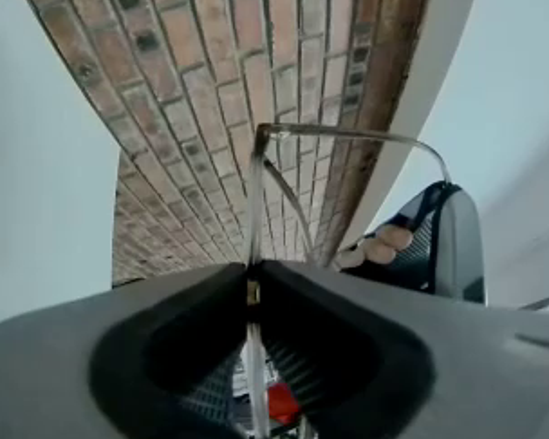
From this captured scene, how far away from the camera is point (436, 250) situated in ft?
0.546

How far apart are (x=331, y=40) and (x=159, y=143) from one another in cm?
44.5

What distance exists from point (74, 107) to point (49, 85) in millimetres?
72

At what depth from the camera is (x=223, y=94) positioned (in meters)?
0.506

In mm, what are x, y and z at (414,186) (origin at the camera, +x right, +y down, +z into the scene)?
(483, -93, 897)

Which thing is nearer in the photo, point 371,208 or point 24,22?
point 24,22

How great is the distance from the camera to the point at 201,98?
0.497 meters

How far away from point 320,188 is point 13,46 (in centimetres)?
97.7

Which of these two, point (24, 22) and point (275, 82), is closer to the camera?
point (24, 22)

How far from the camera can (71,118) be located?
1.178 feet

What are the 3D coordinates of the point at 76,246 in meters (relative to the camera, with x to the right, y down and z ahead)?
(-0.286, 0.055, 0.357)

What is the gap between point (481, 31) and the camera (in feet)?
1.159

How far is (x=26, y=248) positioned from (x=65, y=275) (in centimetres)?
7.8

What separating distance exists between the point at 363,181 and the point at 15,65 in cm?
112.7

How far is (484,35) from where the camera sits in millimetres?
362

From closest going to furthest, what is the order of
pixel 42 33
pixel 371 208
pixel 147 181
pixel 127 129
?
pixel 42 33 < pixel 127 129 < pixel 147 181 < pixel 371 208

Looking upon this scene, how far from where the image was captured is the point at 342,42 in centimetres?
47.3

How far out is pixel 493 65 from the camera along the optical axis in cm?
44.4

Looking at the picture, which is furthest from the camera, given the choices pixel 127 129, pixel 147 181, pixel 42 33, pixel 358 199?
pixel 358 199

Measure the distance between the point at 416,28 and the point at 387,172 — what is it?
1.514ft

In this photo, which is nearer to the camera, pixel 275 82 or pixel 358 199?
pixel 275 82

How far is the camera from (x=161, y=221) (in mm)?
903

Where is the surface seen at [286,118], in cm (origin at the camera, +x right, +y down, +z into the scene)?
(3.1, -24.4, 63.1)
